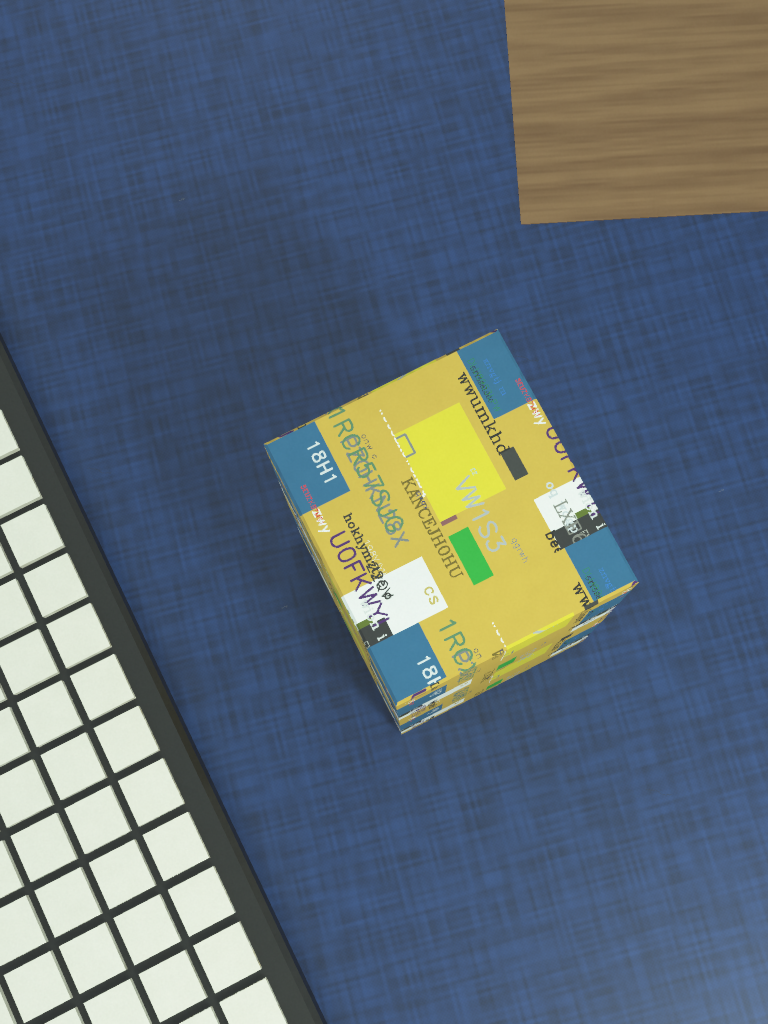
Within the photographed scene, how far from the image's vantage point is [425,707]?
0.398 metres

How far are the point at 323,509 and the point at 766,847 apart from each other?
20.4 centimetres

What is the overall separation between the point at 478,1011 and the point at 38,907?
0.145m

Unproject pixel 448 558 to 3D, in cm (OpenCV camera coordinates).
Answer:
(1.6, 1.2, 35.3)

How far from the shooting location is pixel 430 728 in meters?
0.464

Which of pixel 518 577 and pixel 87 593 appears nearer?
pixel 518 577

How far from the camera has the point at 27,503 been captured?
46.7cm

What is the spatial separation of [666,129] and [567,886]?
273 millimetres

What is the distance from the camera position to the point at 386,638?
349mm

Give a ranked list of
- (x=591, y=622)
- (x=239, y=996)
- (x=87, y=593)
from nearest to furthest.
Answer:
(x=591, y=622), (x=239, y=996), (x=87, y=593)

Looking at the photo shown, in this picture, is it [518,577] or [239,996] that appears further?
[239,996]

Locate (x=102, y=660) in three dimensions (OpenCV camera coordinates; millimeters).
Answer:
(-93, 49, 454)

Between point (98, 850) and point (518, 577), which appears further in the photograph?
point (98, 850)

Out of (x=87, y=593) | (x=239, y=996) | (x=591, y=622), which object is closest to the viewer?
(x=591, y=622)

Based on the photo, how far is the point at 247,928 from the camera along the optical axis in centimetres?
43.8

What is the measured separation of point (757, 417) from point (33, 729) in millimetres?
268

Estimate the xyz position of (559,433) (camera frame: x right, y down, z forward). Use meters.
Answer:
(0.062, -0.028, 0.485)

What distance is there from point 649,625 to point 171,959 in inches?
7.50

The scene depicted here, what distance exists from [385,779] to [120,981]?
105mm

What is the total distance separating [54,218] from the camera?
507mm

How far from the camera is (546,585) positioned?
1.150 ft

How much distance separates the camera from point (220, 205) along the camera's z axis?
506 mm

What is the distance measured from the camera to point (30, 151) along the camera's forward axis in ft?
1.682
